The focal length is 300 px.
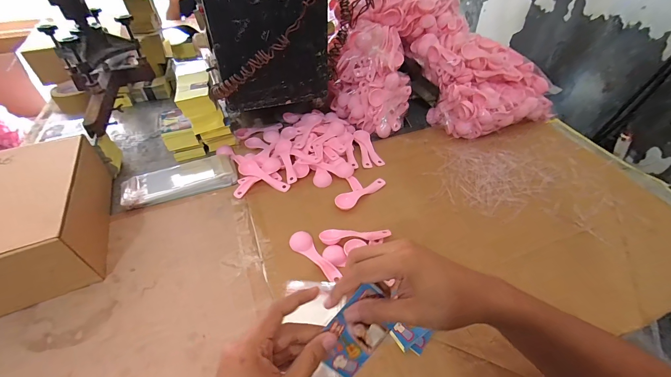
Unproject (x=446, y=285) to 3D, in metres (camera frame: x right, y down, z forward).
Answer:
(0.096, 0.084, 0.258)

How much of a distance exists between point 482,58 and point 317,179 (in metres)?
0.45

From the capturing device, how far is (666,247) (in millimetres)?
485

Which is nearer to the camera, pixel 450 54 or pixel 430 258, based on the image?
pixel 430 258

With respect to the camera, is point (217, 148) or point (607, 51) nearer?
point (217, 148)

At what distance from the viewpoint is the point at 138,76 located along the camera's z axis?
0.73m

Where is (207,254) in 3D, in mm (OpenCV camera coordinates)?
(-199, 103, 464)

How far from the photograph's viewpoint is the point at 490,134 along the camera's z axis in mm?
681

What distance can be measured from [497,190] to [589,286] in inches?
7.71

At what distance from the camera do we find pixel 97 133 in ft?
1.83

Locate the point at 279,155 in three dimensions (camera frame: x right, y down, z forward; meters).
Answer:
(-0.116, -0.069, 0.616)

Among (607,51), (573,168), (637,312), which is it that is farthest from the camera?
(607,51)

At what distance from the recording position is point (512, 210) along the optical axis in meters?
0.53

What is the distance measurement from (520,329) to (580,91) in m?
1.10

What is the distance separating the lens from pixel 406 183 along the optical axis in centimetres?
56.8

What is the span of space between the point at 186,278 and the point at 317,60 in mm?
440

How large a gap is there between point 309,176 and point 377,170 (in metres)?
0.14

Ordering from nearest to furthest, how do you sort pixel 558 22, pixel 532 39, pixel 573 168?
1. pixel 573 168
2. pixel 558 22
3. pixel 532 39

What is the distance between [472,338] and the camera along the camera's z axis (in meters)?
0.38

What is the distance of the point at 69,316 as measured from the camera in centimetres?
39.8

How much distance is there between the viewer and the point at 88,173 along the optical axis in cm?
49.2

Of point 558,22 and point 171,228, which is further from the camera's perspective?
point 558,22

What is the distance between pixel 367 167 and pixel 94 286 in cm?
48.7
